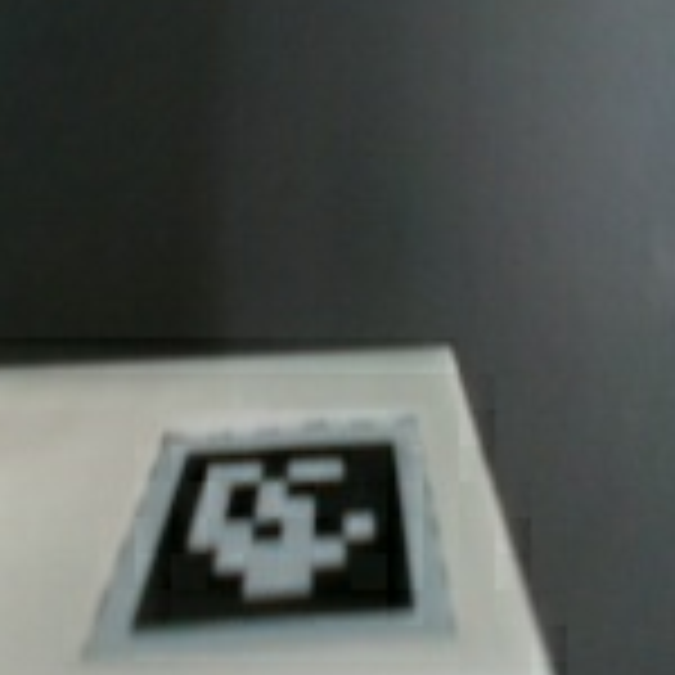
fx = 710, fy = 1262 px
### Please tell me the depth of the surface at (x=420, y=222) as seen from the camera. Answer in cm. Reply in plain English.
In camera coordinates, the surface at (x=420, y=222) has a depth of 12.6 cm.

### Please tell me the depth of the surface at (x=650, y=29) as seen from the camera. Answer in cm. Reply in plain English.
In camera coordinates, the surface at (x=650, y=29) has a depth of 12.7 cm.

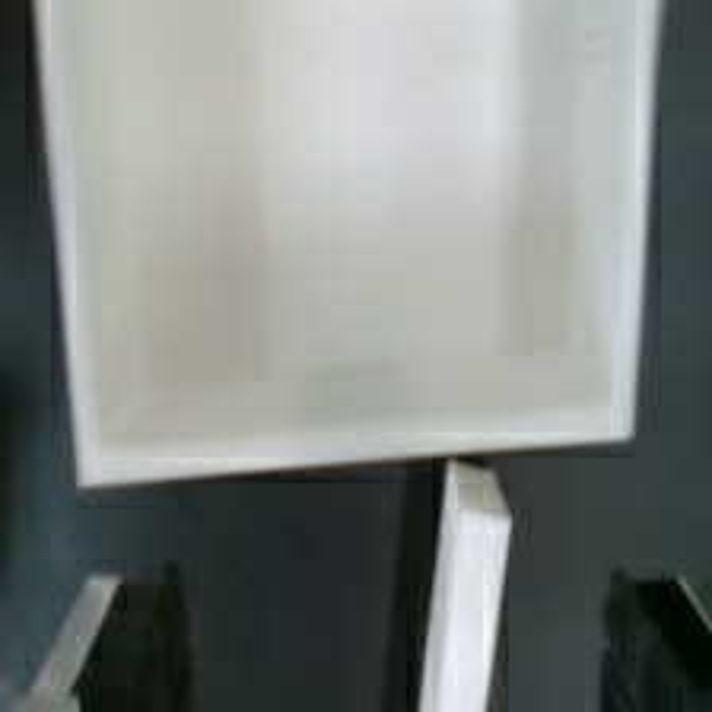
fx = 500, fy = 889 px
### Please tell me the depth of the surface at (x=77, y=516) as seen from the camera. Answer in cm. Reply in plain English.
In camera coordinates, the surface at (x=77, y=516) has a depth of 23.8 cm.

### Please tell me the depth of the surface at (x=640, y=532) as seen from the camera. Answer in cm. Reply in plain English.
In camera coordinates, the surface at (x=640, y=532) has a depth of 24.1 cm.

